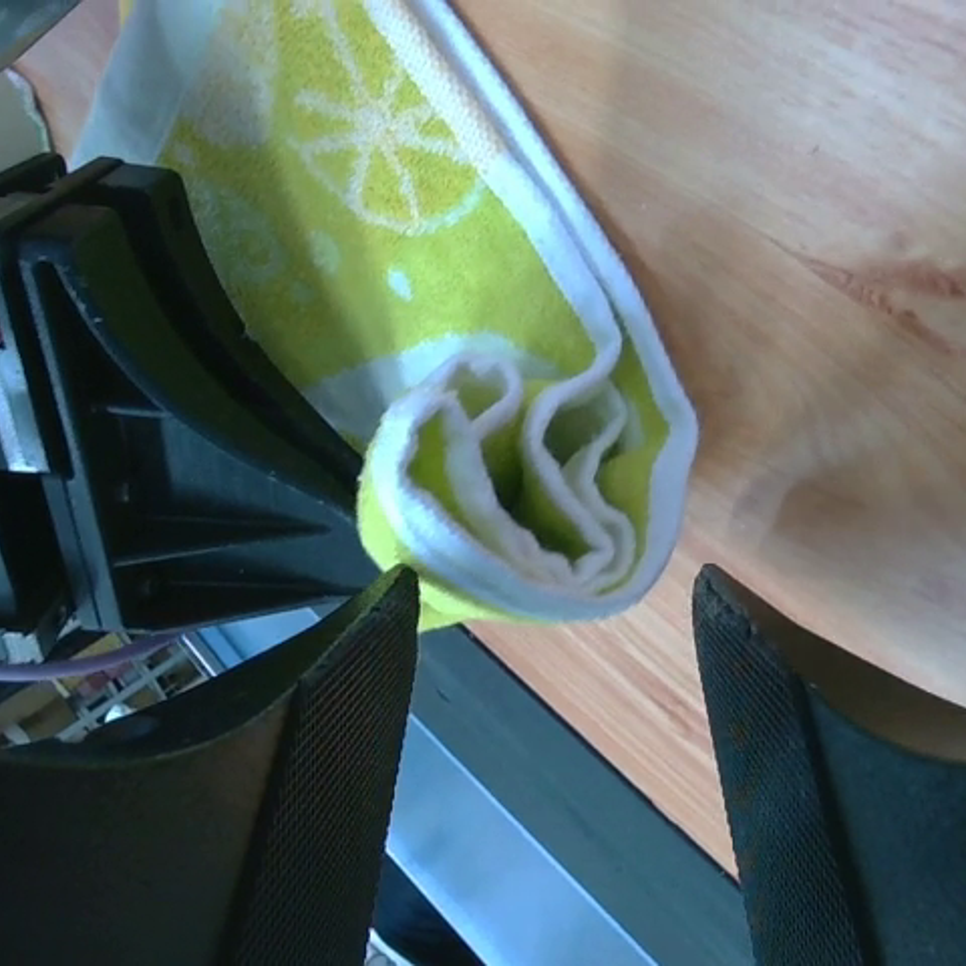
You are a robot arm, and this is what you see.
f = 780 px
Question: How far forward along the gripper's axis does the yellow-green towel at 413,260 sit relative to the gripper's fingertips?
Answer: Looks like 56 millimeters.

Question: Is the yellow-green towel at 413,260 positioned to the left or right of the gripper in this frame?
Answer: Hmm, left.

